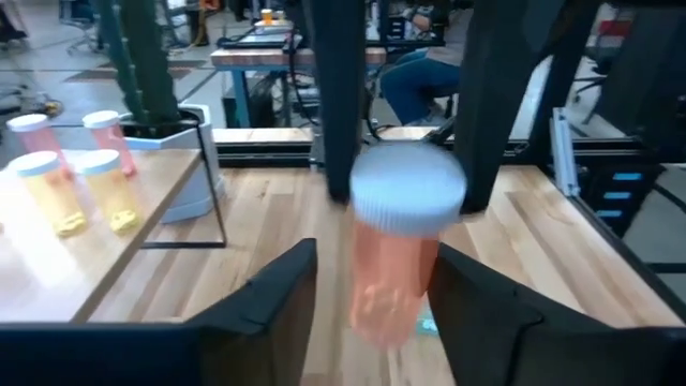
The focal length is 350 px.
How far are you from the pink bottle at pixel (x=394, y=282)? Measure from the fingertips.
0.7 inches
